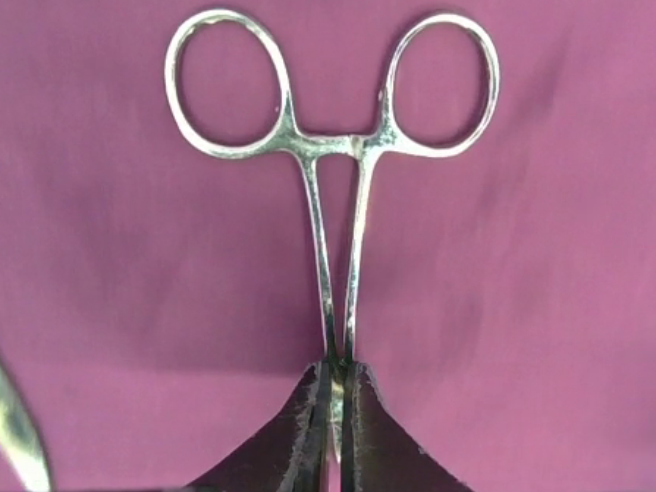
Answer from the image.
What's the range from the camera to point 132,110 in millimetres? Roughly is fine. Just the number.
116
Is point 576,320 more distant from the camera than 300 millimeters?
no
Between point 50,147 and point 405,250, how far is it in millimetres? Roughly is fine. Just the number.
79
Is the distance from the camera to point 405,250 smaller than the distance from the camera to point 162,458?
yes
Tell me the distance from the camera to point 455,397. Report lengths in millimetres. Roughly is fine. Just the number.
163
Let me check the distance from point 162,458 to point 455,397. Report lengths in millimetres. Roughly is fine. Just the number.
86
Distance of point 50,147 from the lens in millimetres? Roughly is fine. Just the number.
118
